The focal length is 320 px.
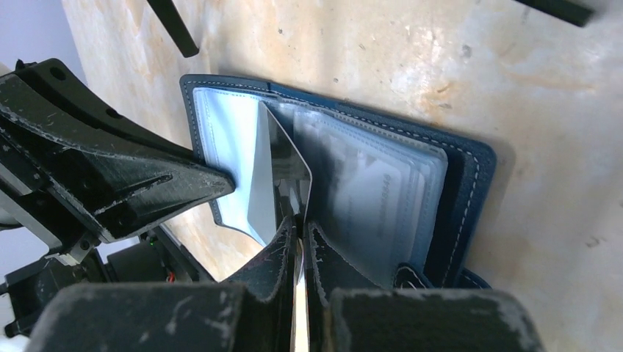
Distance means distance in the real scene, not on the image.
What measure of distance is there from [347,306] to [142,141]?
184 millimetres

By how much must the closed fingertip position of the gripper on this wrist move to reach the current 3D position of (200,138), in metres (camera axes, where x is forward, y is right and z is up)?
(0.032, -0.059, 0.043)

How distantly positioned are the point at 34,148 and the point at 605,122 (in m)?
0.221

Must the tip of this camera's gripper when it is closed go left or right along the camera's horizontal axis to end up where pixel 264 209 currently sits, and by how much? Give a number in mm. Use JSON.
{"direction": "left", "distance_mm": 21}

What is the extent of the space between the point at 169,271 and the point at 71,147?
28.2 cm

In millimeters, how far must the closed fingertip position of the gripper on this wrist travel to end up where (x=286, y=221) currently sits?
19

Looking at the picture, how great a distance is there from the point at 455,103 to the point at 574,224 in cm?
4.2

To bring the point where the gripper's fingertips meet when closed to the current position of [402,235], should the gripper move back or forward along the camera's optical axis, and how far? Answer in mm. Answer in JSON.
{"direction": "back", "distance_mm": 39}

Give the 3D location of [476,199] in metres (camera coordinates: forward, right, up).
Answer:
(0.089, 0.047, -0.006)

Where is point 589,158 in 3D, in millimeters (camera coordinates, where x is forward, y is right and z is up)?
(70, 62, 5)

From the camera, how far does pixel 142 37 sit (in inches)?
10.11

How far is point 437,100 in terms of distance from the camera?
92 mm

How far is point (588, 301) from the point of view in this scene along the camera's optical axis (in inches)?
3.10

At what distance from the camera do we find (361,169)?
11.5 cm

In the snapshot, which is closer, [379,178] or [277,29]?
[379,178]

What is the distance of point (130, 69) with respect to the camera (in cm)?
30.8

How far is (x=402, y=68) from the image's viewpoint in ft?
0.317

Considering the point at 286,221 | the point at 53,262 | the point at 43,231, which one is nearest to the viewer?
the point at 286,221

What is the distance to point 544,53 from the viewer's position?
0.231ft

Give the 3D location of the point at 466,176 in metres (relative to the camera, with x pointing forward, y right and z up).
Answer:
(0.090, 0.044, 0.001)

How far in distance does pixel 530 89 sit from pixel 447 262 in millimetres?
56

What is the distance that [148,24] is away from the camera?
0.239 metres

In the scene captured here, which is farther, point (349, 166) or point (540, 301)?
point (349, 166)

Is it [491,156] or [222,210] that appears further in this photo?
[222,210]

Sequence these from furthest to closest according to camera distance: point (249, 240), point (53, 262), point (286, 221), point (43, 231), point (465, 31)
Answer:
point (53, 262) → point (249, 240) → point (43, 231) → point (286, 221) → point (465, 31)

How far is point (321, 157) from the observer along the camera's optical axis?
0.426ft
